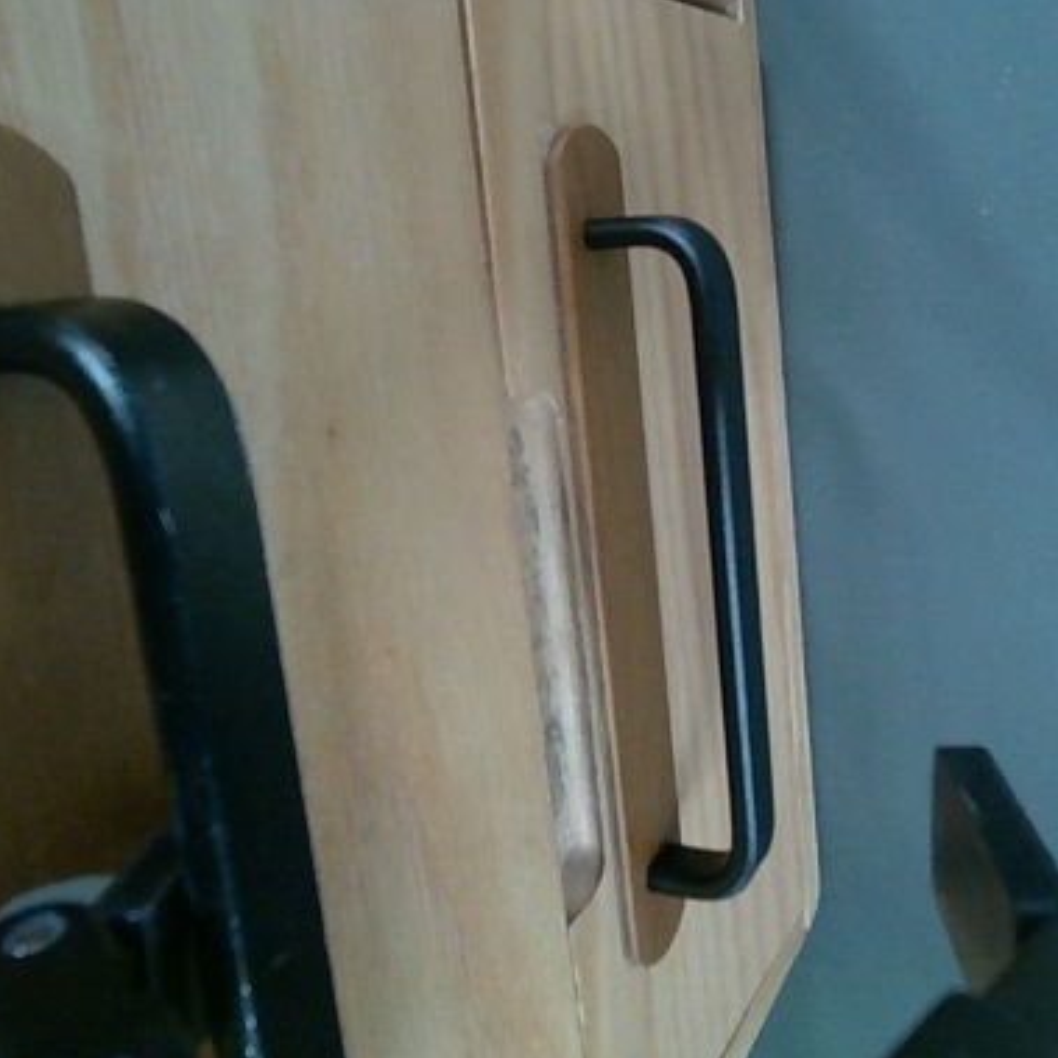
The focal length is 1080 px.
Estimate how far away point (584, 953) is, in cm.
24.9
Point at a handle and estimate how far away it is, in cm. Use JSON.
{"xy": [146, 389], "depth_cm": 10.7}
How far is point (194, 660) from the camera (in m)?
0.108
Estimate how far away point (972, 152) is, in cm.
33.6
